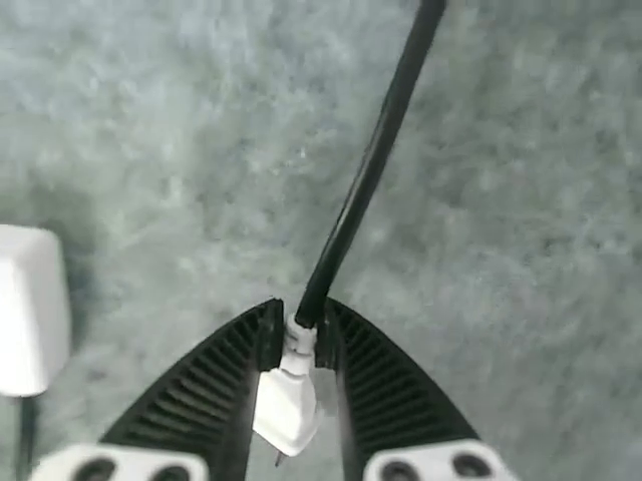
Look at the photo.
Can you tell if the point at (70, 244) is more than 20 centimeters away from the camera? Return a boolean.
False
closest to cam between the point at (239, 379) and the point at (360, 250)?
point at (239, 379)
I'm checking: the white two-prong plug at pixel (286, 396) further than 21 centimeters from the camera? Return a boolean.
False
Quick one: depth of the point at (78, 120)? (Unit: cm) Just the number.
12.9
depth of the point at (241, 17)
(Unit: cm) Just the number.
11.9
